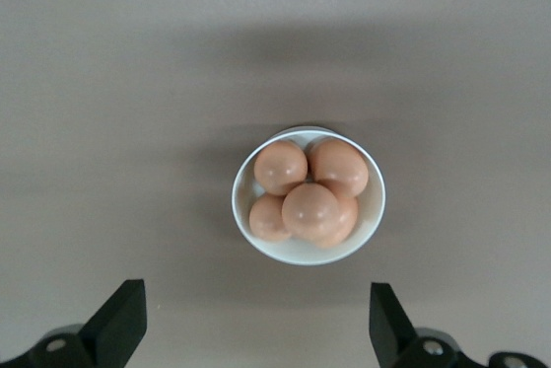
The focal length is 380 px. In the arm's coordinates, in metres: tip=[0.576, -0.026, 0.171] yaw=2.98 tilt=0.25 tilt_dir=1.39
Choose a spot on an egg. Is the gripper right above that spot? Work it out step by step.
Egg: pixel (280, 169)
Going straight down, the gripper lands at: (270, 171)
Error right in the image ≈ 0.008 m
Error up in the image ≈ 0.001 m
Image right, in the arm's axes = (cos(yaw), sin(yaw)) = (cos(2.98), sin(2.98)) = (-0.987, 0.161)
Image up, in the arm's axes = (-sin(yaw), cos(yaw)) = (-0.161, -0.987)
Move = error right × image right + error up × image up = 0.008 × (-0.987, 0.161) + 0.001 × (-0.161, -0.987) = (-0.008, 0.000) m
New position = tip + move = (0.576, -0.026) + (-0.008, 0.000) = (0.568, -0.026) m
Length of the move = √((-0.008)² + 0.000²) = 0.008 m
Lined up (within 0.02 m)? 0.008 < 0.02, so yes
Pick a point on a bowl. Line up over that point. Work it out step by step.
Bowl: pixel (294, 251)
Going straight down, the gripper lands at: (270, 171)
Error right in the image ≈ 0.017 m
Error up in the image ≈ -0.082 m
Image right, in the arm's axes = (cos(yaw), sin(yaw)) = (cos(2.98), sin(2.98)) = (-0.987, 0.161)
Image up, in the arm's axes = (-sin(yaw), cos(yaw)) = (-0.161, -0.987)
Move = error right × image right + error up × image up = 0.017 × (-0.987, 0.161) + (-0.082) × (-0.161, -0.987) = (-0.004, 0.084) m
New position = tip + move = (0.576, -0.026) + (-0.004, 0.084) = (0.572, 0.058) m
Length of the move = √((-0.004)² + 0.084²) = 0.084 m
Lined up already (within 0.02 m)? 0.084 ≥ 0.02, so no
